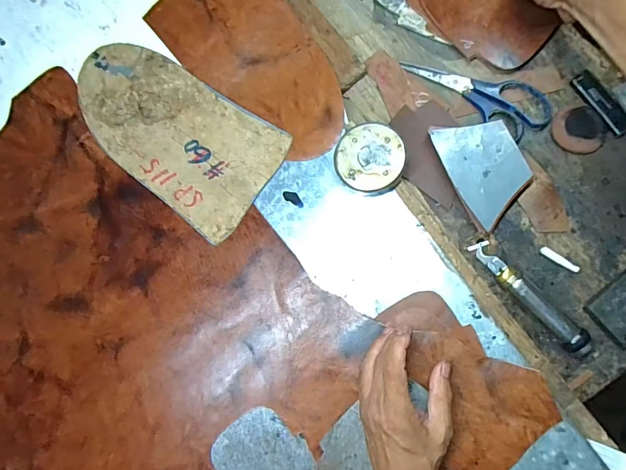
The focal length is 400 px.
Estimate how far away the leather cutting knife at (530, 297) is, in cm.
41.7
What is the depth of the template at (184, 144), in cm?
49.0
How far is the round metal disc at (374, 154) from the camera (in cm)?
44.5
